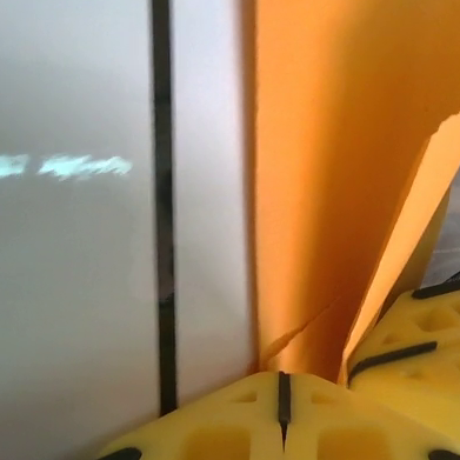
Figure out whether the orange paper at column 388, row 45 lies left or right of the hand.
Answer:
Right.
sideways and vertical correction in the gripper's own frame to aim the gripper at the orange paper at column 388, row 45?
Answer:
Move the gripper 2.3 centimeters right and 6.3 centimeters up.
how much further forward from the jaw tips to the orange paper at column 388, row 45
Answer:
That'd be 4.4 centimeters.
